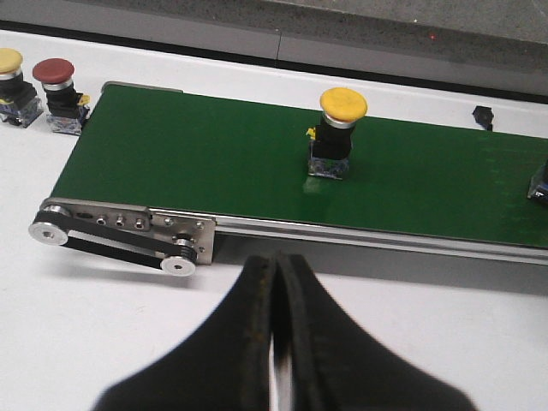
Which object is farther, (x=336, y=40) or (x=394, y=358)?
(x=336, y=40)

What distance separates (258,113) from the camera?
1.381 feet

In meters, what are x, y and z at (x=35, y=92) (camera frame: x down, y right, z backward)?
(-0.103, -0.260, -0.460)

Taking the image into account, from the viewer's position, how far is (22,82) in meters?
0.441

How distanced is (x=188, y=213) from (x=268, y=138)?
0.374 feet

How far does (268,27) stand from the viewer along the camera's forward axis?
559 mm

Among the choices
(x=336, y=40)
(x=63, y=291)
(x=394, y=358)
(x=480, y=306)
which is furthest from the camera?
(x=336, y=40)

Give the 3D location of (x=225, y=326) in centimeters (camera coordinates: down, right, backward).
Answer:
(2.6, -0.9, -7.8)

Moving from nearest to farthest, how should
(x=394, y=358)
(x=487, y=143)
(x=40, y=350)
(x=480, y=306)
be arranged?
(x=394, y=358)
(x=40, y=350)
(x=480, y=306)
(x=487, y=143)

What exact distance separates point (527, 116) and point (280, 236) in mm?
463

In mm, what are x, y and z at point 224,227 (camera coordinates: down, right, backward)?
(33, -40, -338)

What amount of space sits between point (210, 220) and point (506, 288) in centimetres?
29.0

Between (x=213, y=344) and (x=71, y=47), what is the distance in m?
0.603

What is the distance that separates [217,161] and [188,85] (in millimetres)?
221

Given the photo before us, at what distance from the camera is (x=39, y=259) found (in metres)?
0.361

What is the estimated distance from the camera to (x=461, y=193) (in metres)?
0.384

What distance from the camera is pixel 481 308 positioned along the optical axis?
387mm

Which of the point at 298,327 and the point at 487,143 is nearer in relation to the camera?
the point at 298,327

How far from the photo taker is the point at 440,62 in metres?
0.590

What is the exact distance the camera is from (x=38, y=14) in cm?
57.0

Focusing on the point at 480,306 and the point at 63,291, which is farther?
the point at 480,306

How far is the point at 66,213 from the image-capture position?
1.041ft

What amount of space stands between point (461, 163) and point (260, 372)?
395 mm
